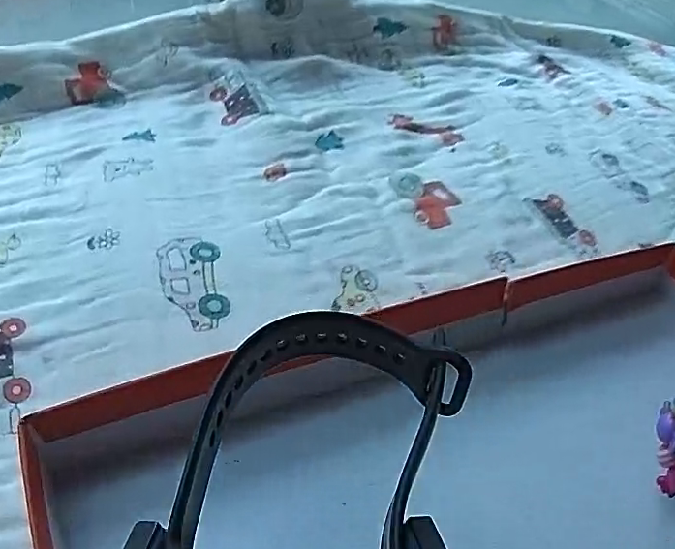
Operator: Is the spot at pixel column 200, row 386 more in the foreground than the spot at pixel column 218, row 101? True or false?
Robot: true
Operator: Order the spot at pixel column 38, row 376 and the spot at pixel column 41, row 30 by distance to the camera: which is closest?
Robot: spot at pixel column 38, row 376
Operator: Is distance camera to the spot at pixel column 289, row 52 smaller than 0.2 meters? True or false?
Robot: false
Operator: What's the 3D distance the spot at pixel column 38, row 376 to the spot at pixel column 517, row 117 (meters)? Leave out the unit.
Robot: 0.343
